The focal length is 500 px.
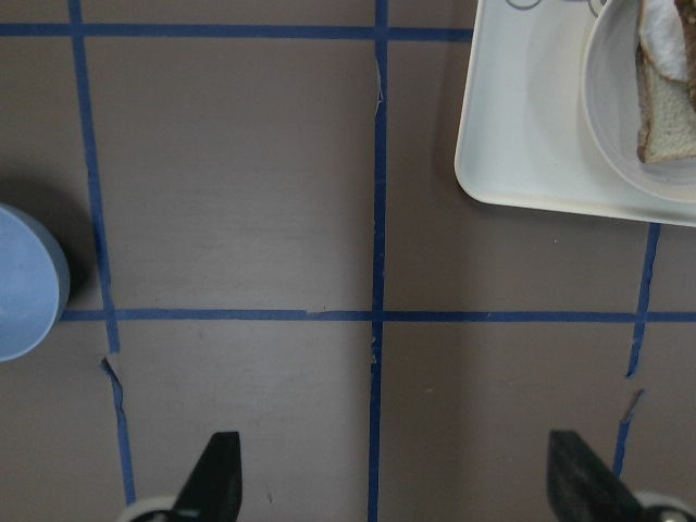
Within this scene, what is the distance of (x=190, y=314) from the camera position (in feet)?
1.483

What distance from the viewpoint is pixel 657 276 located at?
450 millimetres

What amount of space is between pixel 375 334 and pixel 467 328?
0.083m

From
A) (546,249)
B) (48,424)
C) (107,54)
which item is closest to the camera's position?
(107,54)

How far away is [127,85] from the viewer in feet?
1.329

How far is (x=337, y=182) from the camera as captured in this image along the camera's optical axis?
426 millimetres

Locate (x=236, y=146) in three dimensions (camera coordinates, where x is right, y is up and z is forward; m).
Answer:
(-0.095, 0.097, 0.418)

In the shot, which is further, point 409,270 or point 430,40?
point 409,270

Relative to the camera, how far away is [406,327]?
458mm

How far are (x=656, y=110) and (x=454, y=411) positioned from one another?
12.15 inches

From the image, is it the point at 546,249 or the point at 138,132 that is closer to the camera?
the point at 138,132

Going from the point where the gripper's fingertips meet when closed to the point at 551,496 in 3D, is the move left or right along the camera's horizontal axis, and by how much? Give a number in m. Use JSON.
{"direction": "right", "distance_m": 0.045}

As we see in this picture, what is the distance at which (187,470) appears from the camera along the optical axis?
48.9cm

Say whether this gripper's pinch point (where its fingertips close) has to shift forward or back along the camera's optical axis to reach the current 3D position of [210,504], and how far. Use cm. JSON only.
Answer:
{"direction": "back", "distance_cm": 4.4}

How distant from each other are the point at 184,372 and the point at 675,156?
0.460 m

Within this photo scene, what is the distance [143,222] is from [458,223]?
271 mm

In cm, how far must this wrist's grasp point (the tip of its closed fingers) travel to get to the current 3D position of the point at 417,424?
33.8

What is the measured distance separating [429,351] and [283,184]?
0.200 meters

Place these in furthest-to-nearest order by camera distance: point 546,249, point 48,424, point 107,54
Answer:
point 48,424
point 546,249
point 107,54

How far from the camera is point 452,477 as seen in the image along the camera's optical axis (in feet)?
1.623

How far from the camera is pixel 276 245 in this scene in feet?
1.438

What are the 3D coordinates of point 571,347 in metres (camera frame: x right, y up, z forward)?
(0.202, -0.077, 0.463)

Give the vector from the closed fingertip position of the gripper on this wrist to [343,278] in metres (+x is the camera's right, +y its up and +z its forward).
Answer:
(-0.019, 0.043, 0.286)

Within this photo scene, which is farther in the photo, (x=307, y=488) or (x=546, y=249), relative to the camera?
(x=307, y=488)

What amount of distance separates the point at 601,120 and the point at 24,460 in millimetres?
609

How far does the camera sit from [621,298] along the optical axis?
1.488 ft

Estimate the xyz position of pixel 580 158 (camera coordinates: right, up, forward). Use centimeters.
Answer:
(19.2, 8.8, 42.3)
